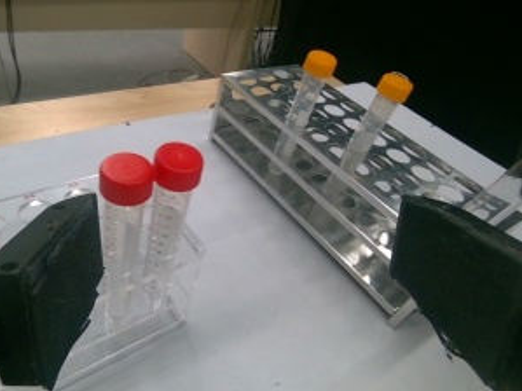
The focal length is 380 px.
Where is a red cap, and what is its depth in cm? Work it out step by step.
Location: (126, 170)
Edges: (126, 152), (126, 205)
Apparent size = 205 - 152 = 53 px
Actual size ≈ 2.1 cm
Distance = focal length · actual size / apparent size = 380 · 2.1 / 53 = 15.1 cm
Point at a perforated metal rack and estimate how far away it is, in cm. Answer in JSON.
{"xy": [350, 222], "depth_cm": 27.5}
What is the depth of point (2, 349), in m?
0.065
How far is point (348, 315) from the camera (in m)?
0.270
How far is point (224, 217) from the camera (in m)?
0.320
